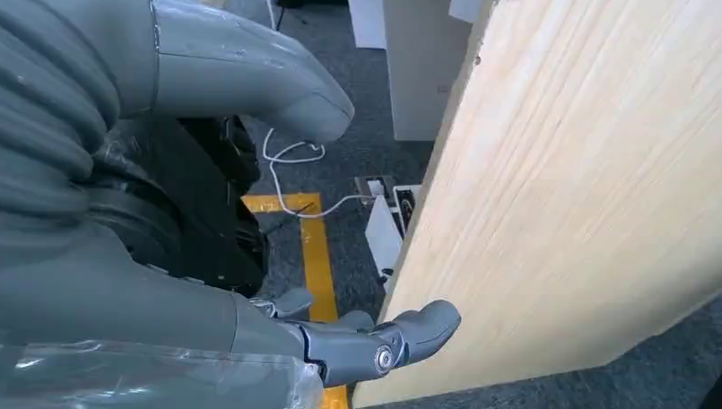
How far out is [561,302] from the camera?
0.51 m

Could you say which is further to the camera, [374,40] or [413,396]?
[374,40]

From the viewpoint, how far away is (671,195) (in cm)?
37.6

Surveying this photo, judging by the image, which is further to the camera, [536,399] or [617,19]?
[536,399]

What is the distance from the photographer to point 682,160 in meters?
0.34

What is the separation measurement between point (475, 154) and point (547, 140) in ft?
0.18

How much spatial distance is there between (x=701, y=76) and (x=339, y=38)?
1.59 metres

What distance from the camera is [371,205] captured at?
40.92 inches

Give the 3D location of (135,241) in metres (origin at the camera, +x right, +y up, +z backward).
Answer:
(-0.157, -0.026, -0.266)

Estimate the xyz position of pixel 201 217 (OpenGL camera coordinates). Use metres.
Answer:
(-0.141, -0.012, -0.340)

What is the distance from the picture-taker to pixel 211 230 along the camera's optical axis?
13.74 inches

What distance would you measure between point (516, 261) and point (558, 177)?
0.12 m

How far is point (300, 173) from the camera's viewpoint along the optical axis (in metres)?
1.08

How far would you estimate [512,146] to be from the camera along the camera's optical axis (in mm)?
287

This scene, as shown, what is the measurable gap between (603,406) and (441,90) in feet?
2.81

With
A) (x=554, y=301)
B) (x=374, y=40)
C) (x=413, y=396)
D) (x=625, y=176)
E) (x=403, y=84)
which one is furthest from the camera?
(x=374, y=40)

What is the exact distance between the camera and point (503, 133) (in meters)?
0.28

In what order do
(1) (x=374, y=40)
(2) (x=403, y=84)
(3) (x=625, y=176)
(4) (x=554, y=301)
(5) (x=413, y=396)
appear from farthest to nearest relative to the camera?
(1) (x=374, y=40), (2) (x=403, y=84), (5) (x=413, y=396), (4) (x=554, y=301), (3) (x=625, y=176)

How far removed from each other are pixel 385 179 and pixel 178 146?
0.80 meters

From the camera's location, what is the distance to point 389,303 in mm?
431

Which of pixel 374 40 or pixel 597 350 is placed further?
pixel 374 40

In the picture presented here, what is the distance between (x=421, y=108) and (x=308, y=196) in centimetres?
45.0

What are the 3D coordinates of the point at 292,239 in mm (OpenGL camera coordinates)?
(-162, -82, -923)
